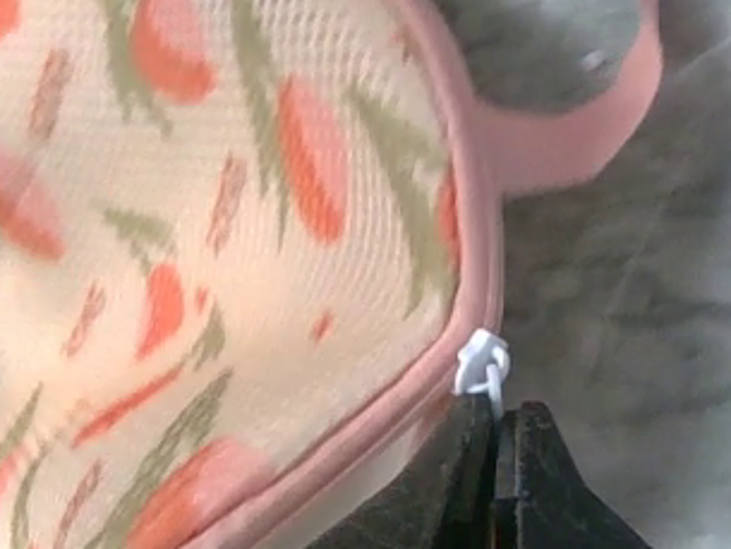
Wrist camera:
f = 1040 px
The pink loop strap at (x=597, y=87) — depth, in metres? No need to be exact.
About 0.20m from the camera.
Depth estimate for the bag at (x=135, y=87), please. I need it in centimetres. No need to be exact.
The depth is 22cm.
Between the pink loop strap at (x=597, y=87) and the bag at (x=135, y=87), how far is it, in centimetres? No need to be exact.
Close to 9cm.
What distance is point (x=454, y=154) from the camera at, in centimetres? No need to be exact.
16cm, roughly.
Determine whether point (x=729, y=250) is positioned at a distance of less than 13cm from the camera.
no
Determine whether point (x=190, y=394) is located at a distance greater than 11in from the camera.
no
